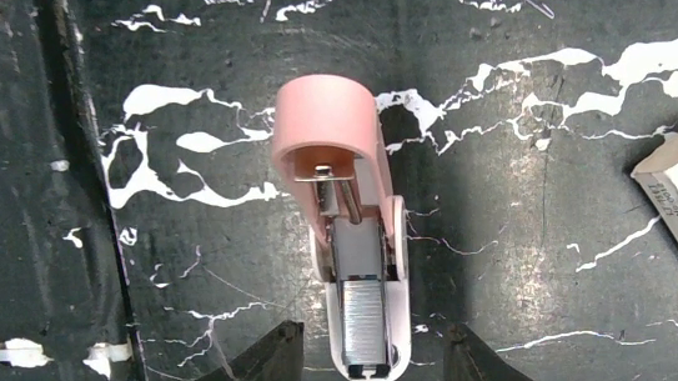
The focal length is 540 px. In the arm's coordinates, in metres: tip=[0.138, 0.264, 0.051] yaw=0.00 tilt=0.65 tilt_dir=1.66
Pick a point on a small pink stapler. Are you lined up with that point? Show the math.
Small pink stapler: pixel (329, 148)
Where the gripper would land, going straight down: (376, 311)
Offset right in the image ≈ -0.004 m
Offset up in the image ≈ 0.050 m
Image right, in the arm's axes = (cos(yaw), sin(yaw)) = (cos(0.00), sin(0.00)) = (1.000, 0.000)
Image up, in the arm's axes = (-sin(yaw), cos(yaw)) = (0.000, 1.000)
Move = offset right × image right + offset up × image up = -0.004 × (1.000, 0.000) + 0.050 × (0.000, 1.000) = (-0.004, 0.050) m
New position = tip + move = (0.138, 0.264) + (-0.004, 0.050) = (0.134, 0.314) m
Length of the move = √((-0.004)² + 0.050²) = 0.050 m
Lined up (within 0.02 m)? 0.050 ≥ 0.02, so no
